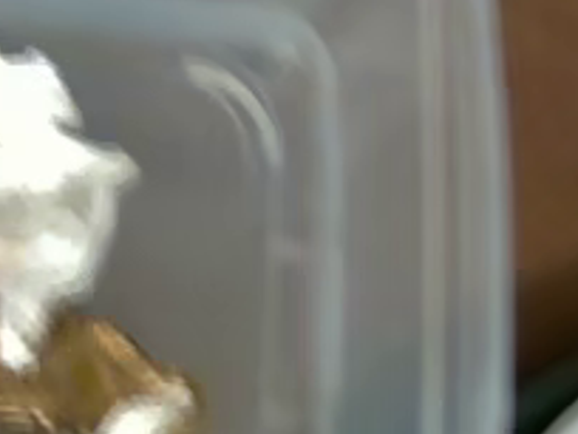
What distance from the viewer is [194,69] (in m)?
0.279

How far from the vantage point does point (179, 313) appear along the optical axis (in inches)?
10.30

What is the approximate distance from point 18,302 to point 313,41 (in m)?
0.119

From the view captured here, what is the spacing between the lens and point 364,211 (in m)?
0.247

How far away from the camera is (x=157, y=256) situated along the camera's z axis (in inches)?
10.41

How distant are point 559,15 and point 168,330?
166 millimetres

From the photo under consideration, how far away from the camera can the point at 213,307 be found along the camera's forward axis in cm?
26.4

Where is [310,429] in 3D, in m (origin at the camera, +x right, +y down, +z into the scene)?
(0.005, 0.060, 0.260)

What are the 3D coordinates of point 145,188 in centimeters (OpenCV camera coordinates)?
(-4.3, -0.8, 26.8)

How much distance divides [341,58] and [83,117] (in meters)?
0.077

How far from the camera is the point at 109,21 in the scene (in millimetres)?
275

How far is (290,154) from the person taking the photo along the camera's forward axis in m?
0.279

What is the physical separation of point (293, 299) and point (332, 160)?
0.139ft

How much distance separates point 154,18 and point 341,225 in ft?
0.273

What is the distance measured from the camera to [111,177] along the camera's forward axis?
0.827 feet

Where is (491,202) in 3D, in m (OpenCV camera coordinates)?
(0.036, -0.002, 0.176)

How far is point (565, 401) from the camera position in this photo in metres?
0.263
